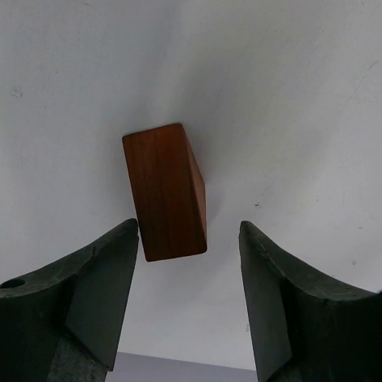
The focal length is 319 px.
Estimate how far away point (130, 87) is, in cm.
13.2
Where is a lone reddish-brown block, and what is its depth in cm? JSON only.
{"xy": [166, 192], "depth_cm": 14.3}
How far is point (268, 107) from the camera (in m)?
0.14
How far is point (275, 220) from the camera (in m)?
0.19
